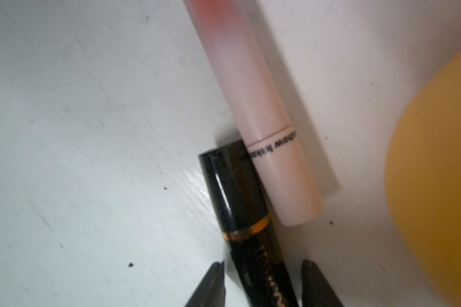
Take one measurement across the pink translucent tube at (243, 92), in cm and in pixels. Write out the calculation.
True size ≈ 1.7 cm
Opposite edges: (226, 100), (272, 80)
Size in the image = √((272 − 226)² + (100 − 80)²) = 50 px
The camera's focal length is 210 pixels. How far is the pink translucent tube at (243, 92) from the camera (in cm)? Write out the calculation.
Distance from the camera = focal length × true size / size in the image = 210 × 1.7 / 50 = 7.1 cm
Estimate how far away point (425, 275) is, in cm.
8.6
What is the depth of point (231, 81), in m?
0.07
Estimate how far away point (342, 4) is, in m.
0.07
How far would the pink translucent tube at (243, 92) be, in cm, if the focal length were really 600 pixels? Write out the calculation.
Distance from the camera = focal length × true size / size in the image = 600 × 1.7 / 50 = 20.4 cm
